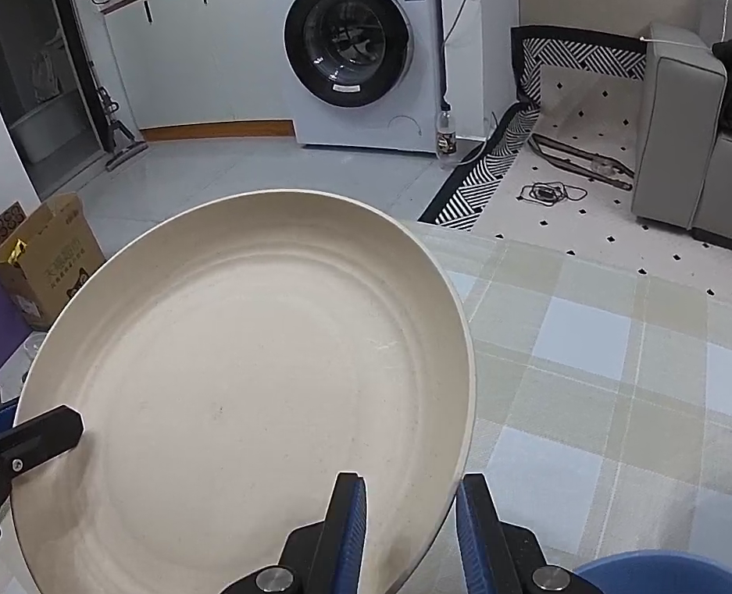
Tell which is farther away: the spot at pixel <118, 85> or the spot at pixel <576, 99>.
the spot at pixel <118, 85>

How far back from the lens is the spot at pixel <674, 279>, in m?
approx. 1.18 m

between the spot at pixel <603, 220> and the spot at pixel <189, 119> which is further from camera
the spot at pixel <189, 119>

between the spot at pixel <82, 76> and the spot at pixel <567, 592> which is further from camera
the spot at pixel <82, 76>

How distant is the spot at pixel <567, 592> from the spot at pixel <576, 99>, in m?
approx. 2.32 m

